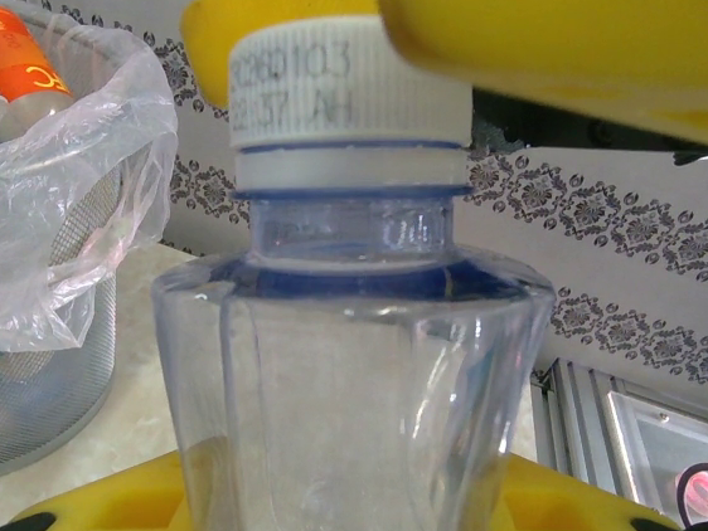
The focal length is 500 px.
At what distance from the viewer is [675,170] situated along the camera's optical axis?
1.640 feet

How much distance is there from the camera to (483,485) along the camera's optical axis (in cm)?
6.5

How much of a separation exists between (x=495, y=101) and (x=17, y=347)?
0.266 m

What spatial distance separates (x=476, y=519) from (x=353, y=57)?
0.061 meters

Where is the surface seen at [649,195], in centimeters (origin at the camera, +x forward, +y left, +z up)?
(51.9, -30.3, 7.2)

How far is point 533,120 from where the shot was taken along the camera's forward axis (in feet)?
0.411

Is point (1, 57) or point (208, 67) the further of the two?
point (1, 57)

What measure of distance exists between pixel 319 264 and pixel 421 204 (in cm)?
1.6

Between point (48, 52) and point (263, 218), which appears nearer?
point (263, 218)

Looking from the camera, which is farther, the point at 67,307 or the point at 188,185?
the point at 188,185

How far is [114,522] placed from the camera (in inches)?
2.60

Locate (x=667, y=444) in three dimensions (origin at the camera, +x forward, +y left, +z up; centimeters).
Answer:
(58.7, -37.2, -21.3)

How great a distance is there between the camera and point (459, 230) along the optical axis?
585 mm

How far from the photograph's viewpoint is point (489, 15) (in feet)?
0.102

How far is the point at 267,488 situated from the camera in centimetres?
5.9

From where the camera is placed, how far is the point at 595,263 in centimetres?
57.3
